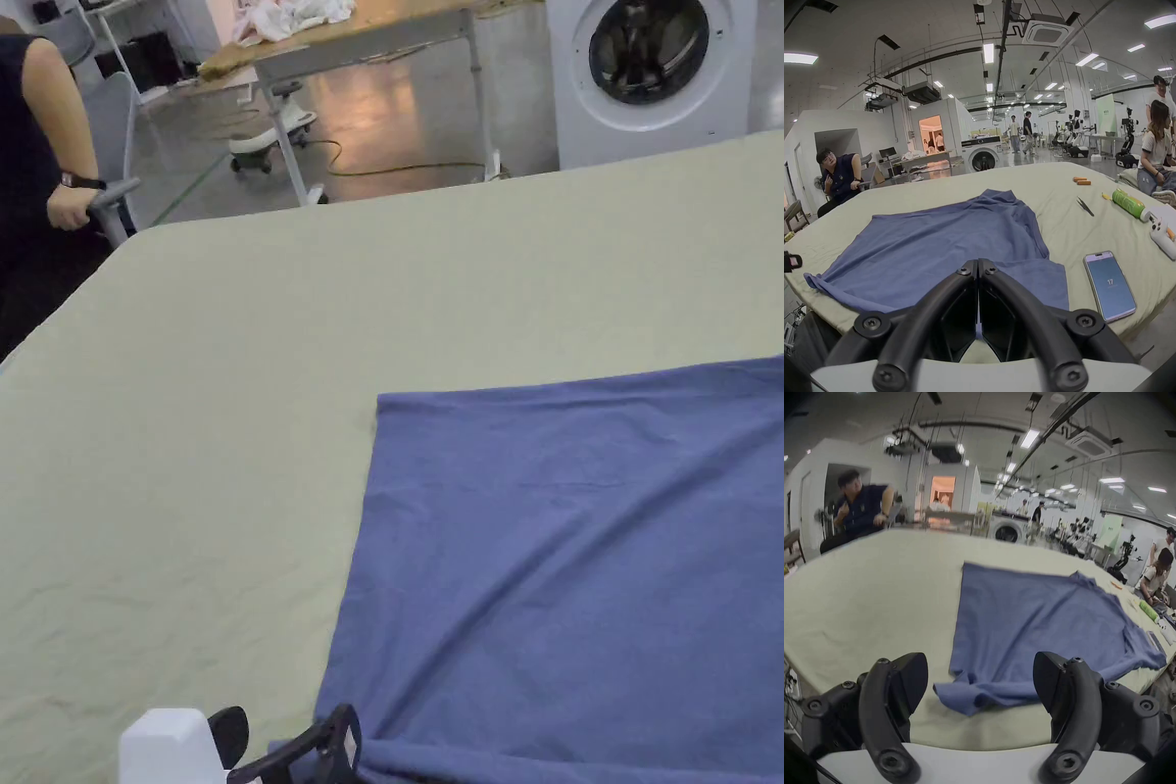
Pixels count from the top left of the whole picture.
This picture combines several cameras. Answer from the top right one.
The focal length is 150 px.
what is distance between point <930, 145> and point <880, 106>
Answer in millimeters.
roughly 3216 mm
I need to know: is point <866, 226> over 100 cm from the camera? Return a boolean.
false
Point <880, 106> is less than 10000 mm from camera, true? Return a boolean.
true
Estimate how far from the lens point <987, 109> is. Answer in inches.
roughly 299.1 in
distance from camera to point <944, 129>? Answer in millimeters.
roughly 6628 mm
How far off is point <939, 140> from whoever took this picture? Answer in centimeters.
roughly 696.7 cm
